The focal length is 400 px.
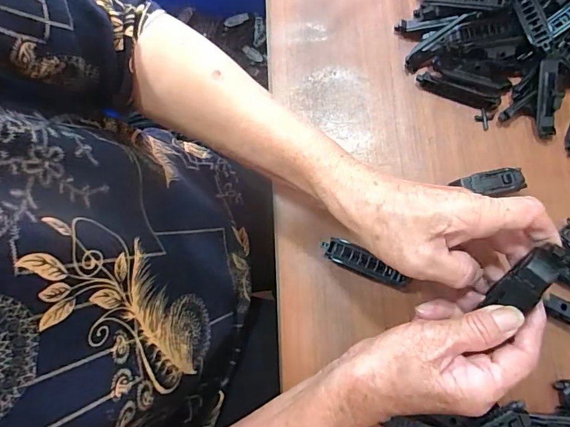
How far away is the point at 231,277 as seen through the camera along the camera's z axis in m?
0.442

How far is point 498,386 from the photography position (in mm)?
221

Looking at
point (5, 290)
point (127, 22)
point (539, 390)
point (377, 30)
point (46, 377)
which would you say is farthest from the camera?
point (377, 30)

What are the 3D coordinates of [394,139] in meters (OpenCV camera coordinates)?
(0.109, -0.073, 0.377)

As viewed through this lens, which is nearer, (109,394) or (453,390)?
(453,390)

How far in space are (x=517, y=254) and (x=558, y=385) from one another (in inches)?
6.21

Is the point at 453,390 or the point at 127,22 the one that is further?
the point at 127,22

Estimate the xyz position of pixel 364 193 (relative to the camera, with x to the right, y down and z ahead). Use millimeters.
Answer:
(50, -13, 242)

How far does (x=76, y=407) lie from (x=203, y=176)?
25.1 centimetres

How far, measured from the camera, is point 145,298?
31.9 centimetres

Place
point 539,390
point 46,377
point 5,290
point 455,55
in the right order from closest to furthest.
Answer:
point 5,290
point 46,377
point 539,390
point 455,55

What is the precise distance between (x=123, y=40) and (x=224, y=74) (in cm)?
7.0

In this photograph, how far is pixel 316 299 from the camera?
36.7 centimetres

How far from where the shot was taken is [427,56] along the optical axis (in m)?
0.371

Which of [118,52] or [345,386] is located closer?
[345,386]

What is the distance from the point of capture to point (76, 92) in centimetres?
28.7

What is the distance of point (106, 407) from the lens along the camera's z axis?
10.94 inches

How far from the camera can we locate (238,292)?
0.458 meters

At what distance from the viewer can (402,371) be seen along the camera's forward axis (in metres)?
0.232

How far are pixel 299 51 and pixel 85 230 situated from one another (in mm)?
262

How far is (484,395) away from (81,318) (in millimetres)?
244

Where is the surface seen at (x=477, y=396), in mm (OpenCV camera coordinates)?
(110, 103, 221)

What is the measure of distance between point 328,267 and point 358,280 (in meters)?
0.030
